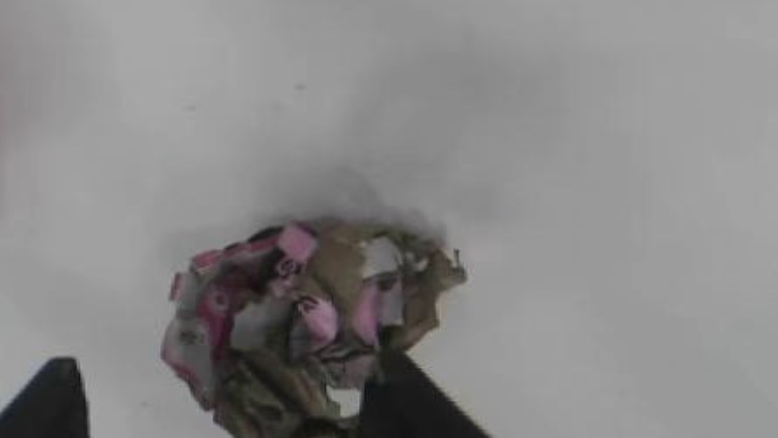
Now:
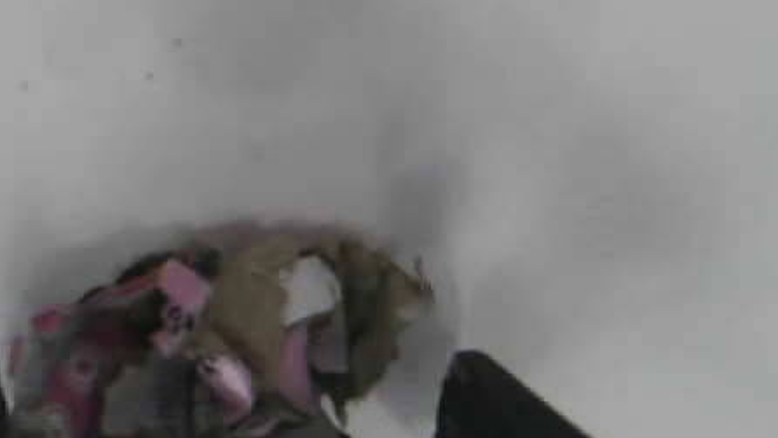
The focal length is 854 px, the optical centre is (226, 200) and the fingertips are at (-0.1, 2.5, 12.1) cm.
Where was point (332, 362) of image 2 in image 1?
[391, 316]
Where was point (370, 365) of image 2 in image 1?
[417, 323]
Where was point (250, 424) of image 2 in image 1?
[332, 350]
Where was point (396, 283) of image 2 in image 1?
[440, 265]
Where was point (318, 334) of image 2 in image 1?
[383, 294]
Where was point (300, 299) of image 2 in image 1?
[374, 262]
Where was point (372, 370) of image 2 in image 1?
[418, 328]
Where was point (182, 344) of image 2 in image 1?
[290, 287]
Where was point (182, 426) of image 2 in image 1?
[281, 354]
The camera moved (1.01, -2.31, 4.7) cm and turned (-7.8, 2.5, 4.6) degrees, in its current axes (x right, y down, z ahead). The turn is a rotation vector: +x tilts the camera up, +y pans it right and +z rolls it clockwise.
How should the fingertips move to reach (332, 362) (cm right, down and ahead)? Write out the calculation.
Same point in image 1: (391, 316)
Lens distortion: small
Corrected for the turn = (391, 316) rotated by (7.8, -2.5, -4.6) degrees = (355, 187)
Parallax in y = 187 − 362 = -175 px
Pixels from centre = 187 − 200 = -13 px
Depth = (focal length × move down − pixels from centre × move ahead) ÷ parallax = (854 × (-2.31) − (-13) × 4.7) ÷ (-175) = (-1972.74 − (-61.1)) ÷ (-175) = -1911.64 ÷ (-175) = 10.9 cm
Right of the camera = (x − centre x) × depth ÷ focal length = (332 − 226) × 10.9 ÷ 854 = 1.4 cm
Down from the camera = (y − centre y) × depth ÷ focal length = (362 − 200) × 10.9 ÷ 854 = 2.1 cm
Offset = (right, down, depth) − fingertips = (1.4, 2.1, 10.9) − (-0.1, 2.5, 12.1) = (1.5, -0.4, -1.2) cm
Would the fingertips close on that exact spot? yes
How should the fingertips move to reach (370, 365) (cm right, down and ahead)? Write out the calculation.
Same point in image 1: (417, 323)
Lens distortion: small
Corrected for the turn = (417, 323) rotated by (7.8, -2.5, -4.6) degrees = (381, 192)
Parallax in y = 192 − 365 = -173 px
Pixels from centre = 192 − 200 = -8 px
Depth = (focal length × move down − pixels from centre × move ahead) ÷ parallax = (854 × (-2.31) − (-8) × 4.7) ÷ (-173) = (-1972.74 − (-37.6)) ÷ (-173) = -1935.14 ÷ (-173) = 11.2 cm
Right of the camera = (x − centre x) × depth ÷ focal length = (370 − 226) × 11.2 ÷ 854 = 1.9 cm
Down from the camera = (y − centre y) × depth ÷ focal length = (365 − 200) × 11.2 ÷ 854 = 2.2 cm
Offset = (right, down, depth) − fingertips = (1.9, 2.2, 11.2) − (-0.1, 2.5, 12.1) = (2.0, -0.3, -0.9) cm
Would the fingertips close on that exact spot? yes
